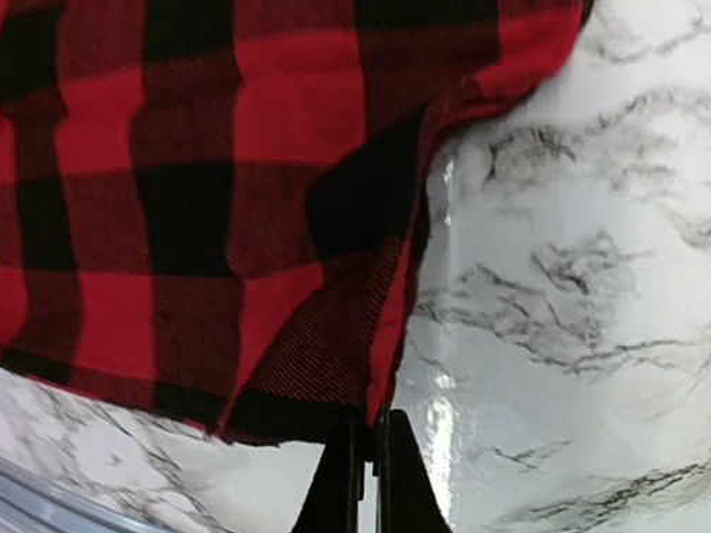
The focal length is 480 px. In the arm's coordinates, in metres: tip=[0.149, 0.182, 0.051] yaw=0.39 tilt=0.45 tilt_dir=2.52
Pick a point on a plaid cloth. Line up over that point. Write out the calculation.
Plaid cloth: at (195, 74)
Going straight down, the gripper lands at: (391, 357)
Gap right in the image ≈ -0.061 m
Gap up in the image ≈ 0.086 m
Image right, in the arm's axes = (cos(yaw), sin(yaw)) = (cos(0.39), sin(0.39)) = (0.925, 0.380)
Image up, in the arm's axes = (-sin(yaw), cos(yaw)) = (-0.380, 0.925)
Move = gap right * image right + gap up * image up = -0.061 * (0.925, 0.380) + 0.086 * (-0.380, 0.925) = (-0.089, 0.056) m
New position = tip + move = (0.149, 0.182) + (-0.089, 0.056) = (0.060, 0.238) m
Distance to move = sqrt((-0.089)^2 + 0.056^2) = 0.105 m
Lined up before moving (within 0.02 m)? 0.105 >= 0.02, so no
